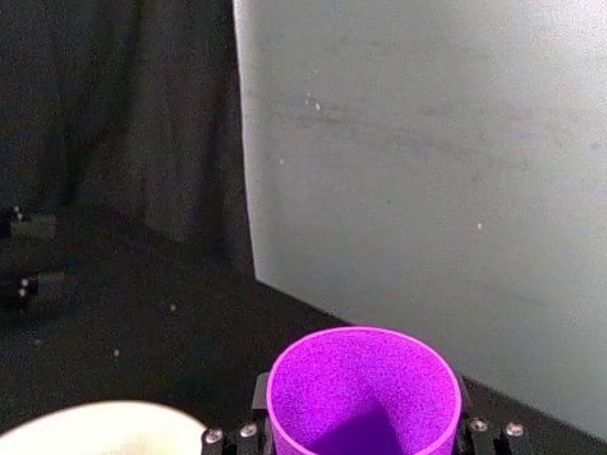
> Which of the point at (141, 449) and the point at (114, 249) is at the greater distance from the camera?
point at (114, 249)
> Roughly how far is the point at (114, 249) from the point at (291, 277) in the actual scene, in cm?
41.2
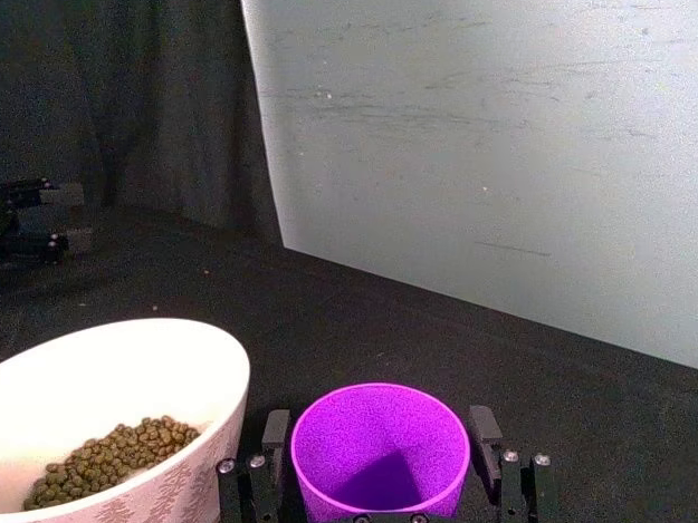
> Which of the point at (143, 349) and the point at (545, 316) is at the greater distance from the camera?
point at (545, 316)
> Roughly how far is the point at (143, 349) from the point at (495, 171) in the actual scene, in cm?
57.0
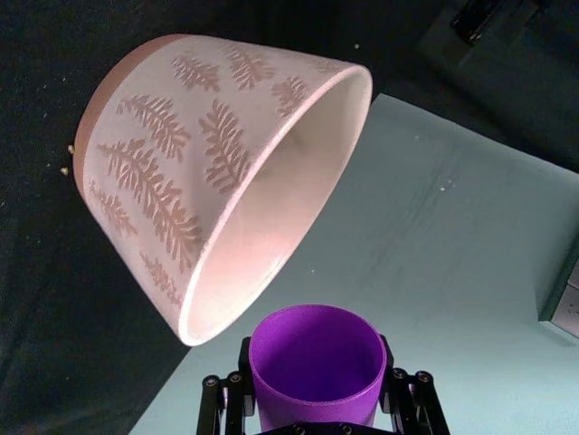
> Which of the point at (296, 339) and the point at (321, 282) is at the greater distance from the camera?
point at (321, 282)
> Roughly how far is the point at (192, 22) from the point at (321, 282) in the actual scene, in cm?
64.6
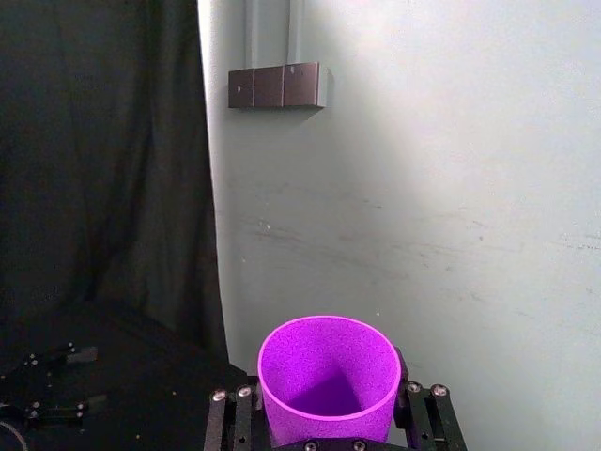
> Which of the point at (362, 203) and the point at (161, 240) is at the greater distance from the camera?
point at (161, 240)
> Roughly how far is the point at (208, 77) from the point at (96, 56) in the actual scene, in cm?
27.1
